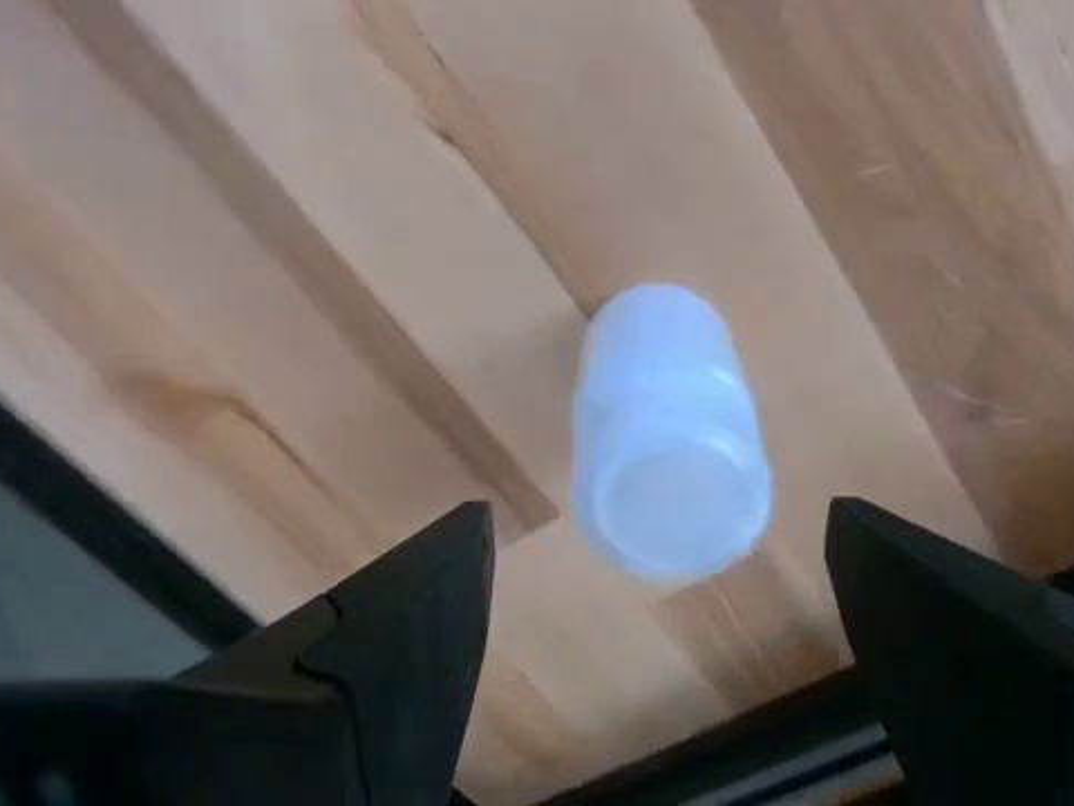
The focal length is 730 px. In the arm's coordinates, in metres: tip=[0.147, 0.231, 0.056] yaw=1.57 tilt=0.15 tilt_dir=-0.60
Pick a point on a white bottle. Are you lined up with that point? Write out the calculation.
White bottle: at (670, 437)
Where the gripper would land: (672, 525)
Error right in the picture ≈ -0.001 m
Error up in the picture ≈ 0.014 m
Picture right, in the arm's axes = (cos(yaw), sin(yaw)) = (cos(1.57), sin(1.57)) = (0.001, 1.000)
Picture up, in the arm's axes = (-sin(yaw), cos(yaw)) = (-1.000, 0.001)
Move = error right * picture right + error up * picture up = -0.001 * (0.001, 1.000) + 0.014 * (-1.000, 0.001) = (-0.014, -0.001) m
New position = tip + move = (0.147, 0.231) + (-0.014, -0.001) = (0.133, 0.230) m
Length of the move = sqrt((-0.014)^2 + (-0.001)^2) = 0.014 m
Lined up (within 0.02 m)? 0.014 < 0.02, so yes
